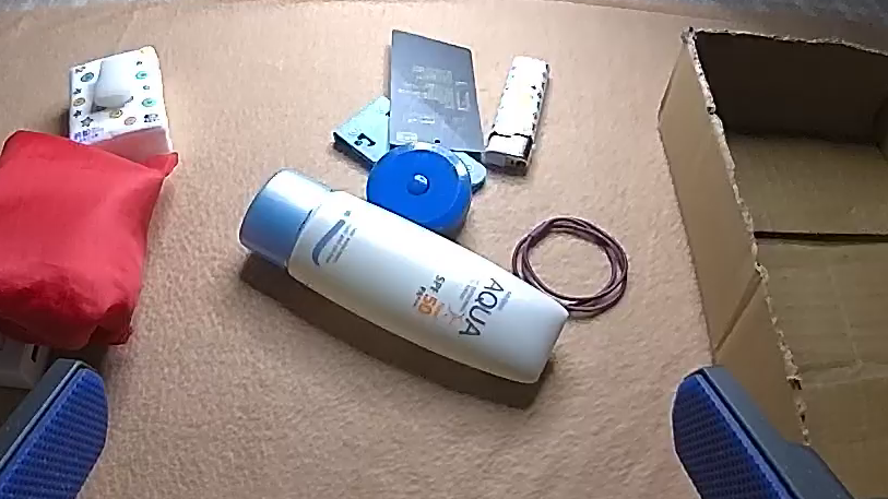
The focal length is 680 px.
Q1. What width must the gripper clear to close on the bottle at (362,256)?
1. 23 millimetres
2. 45 millimetres
3. 32 millimetres
A1. 2.

Q2. Depth reading at the bottle at (362,256)?
1. 278 millimetres
2. 564 millimetres
3. 1145 millimetres
4. 2325 millimetres
A2. 1.

Q3. What is the longest dimension of the bottle at (362,256)?
1. 73 millimetres
2. 19 millimetres
3. 142 millimetres
4. 38 millimetres
A3. 3.

